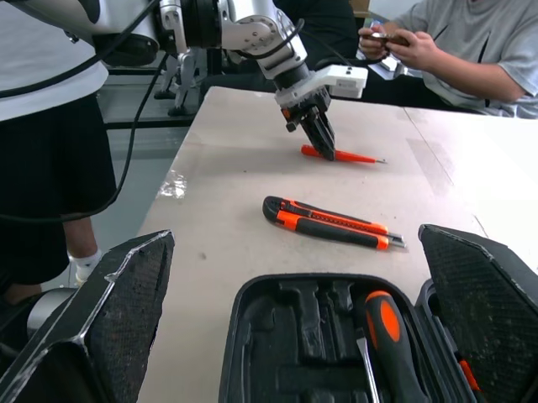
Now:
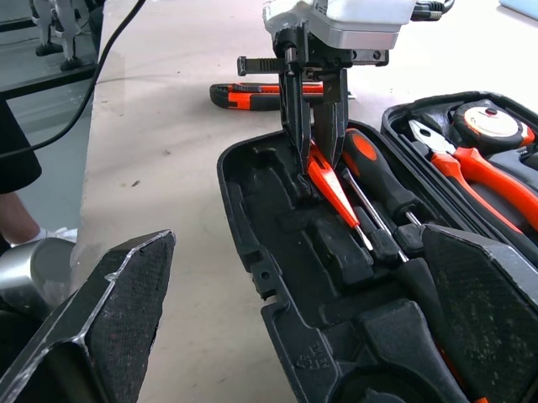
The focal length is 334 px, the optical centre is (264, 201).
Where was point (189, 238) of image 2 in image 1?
[188, 358]
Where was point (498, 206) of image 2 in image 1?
out of view
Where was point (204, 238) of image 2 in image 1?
[201, 364]
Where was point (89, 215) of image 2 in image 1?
hidden
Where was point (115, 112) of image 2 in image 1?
[176, 198]
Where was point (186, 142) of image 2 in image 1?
[224, 248]
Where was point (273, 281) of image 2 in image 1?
out of view
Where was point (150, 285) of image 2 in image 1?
on the gripper
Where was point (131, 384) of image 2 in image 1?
on the gripper
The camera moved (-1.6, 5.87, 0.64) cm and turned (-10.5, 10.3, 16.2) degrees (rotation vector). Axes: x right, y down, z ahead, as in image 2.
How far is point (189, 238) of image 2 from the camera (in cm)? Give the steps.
Same point in image 1: (188, 358)
Lens distortion: small
Without the rotation = (188, 358) rotated by (10.5, -10.3, -16.2) degrees = (169, 317)
Parallax in y = 317 - 238 = 79 px
Pixels from centre = 317 - 201 = 116 px
Depth = (focal length · move down - pixels from centre · move ahead) / parallax = (334 · 5.87 - 116 · 0.64) / 79 = (1960.58 - 74.24) / 79 = 1886.34 / 79 = 23.9 cm
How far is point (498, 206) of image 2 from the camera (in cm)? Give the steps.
Same point in image 1: out of view, so can't triangulate
Depth ≈ 21.7 cm
